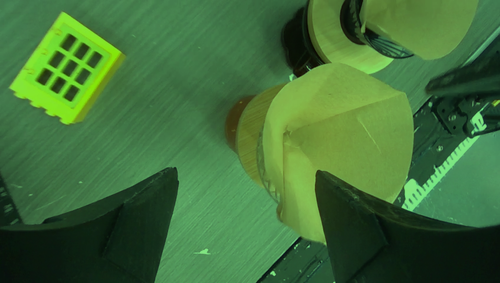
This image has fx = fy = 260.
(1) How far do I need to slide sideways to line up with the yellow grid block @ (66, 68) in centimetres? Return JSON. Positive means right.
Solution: {"right_cm": -19.2}
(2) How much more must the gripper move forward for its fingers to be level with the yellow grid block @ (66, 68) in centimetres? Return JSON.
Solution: {"value_cm": 15.0}
